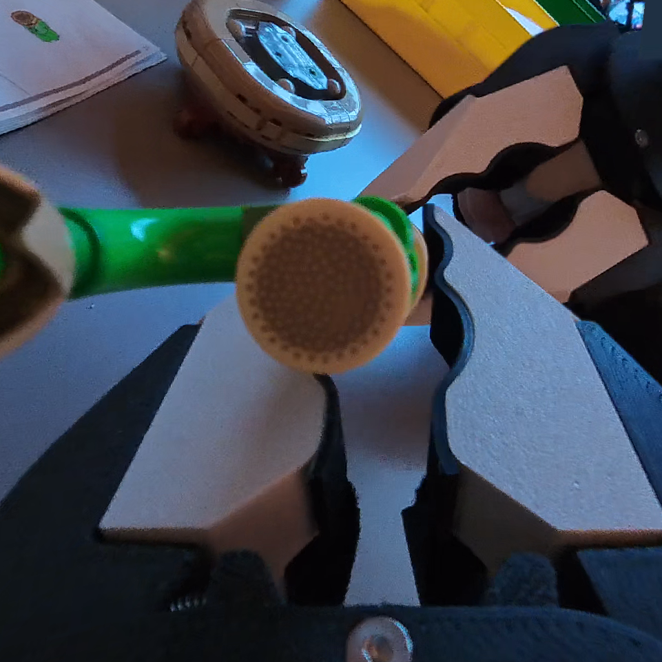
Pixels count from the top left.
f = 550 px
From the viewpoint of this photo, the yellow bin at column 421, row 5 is 19.0 in away.
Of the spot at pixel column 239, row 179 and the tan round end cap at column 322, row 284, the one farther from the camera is the spot at pixel column 239, row 179.
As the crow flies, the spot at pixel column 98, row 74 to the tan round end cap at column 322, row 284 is 10.4 in.
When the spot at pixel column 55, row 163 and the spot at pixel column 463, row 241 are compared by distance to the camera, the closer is the spot at pixel column 463, row 241.
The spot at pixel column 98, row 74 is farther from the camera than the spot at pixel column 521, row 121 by 4.2 in.
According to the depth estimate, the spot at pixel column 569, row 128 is 6.7 in from the camera.
